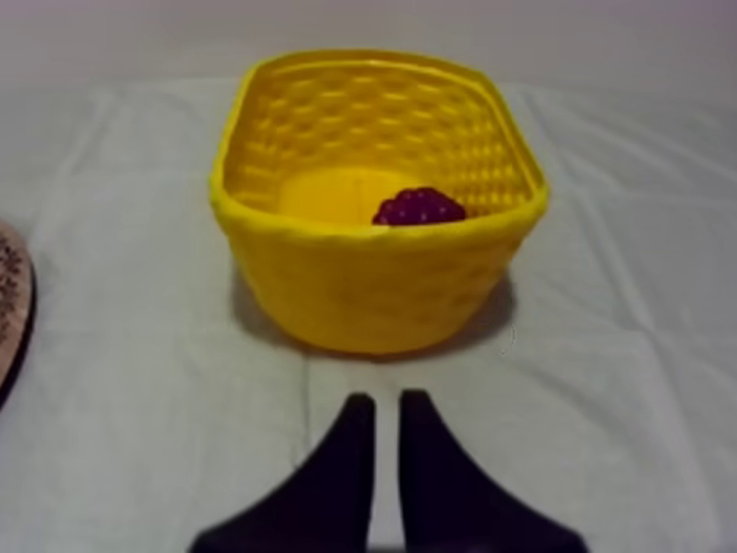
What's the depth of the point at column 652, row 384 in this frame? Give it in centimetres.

33.0 cm.

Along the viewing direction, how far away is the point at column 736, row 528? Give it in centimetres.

25.6 cm.

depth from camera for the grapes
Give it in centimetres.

36.6 cm.

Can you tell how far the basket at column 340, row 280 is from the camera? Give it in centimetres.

28.0 cm.

